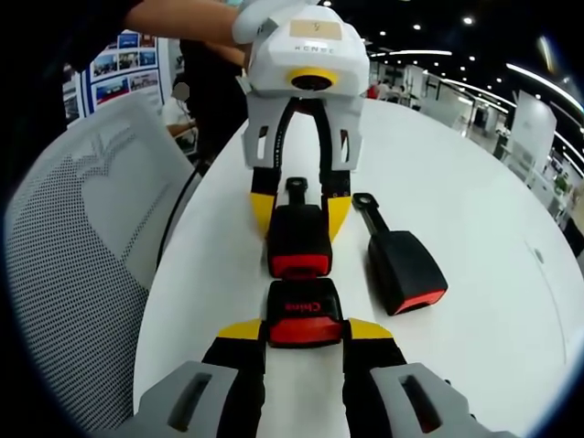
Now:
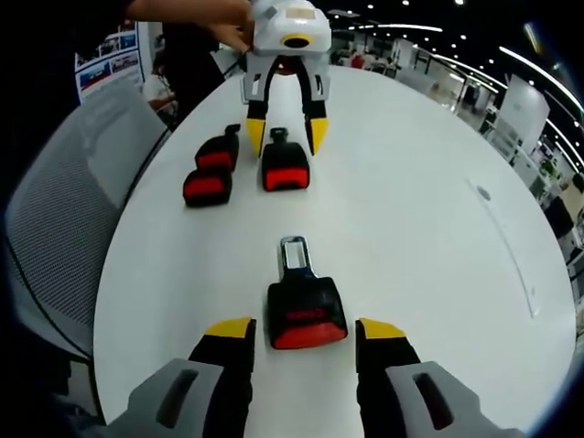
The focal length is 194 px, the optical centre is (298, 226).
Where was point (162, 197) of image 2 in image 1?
[211, 307]
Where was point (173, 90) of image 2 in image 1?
[193, 116]
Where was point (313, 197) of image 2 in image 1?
[435, 314]
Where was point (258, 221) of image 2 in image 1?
hidden
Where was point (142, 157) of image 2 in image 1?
[162, 210]
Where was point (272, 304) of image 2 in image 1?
on the gripper
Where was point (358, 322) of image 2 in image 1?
on the gripper
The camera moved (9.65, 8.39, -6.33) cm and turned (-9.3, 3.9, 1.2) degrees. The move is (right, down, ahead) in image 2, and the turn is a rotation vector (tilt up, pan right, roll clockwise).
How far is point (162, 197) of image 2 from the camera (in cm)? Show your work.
Same point in image 1: (211, 307)
Lens distortion: too large to triangulate
Depth ~ 20.6 cm
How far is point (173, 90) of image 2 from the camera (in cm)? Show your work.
Same point in image 1: (193, 116)
Lens distortion: too large to triangulate
Depth ~ 86.2 cm
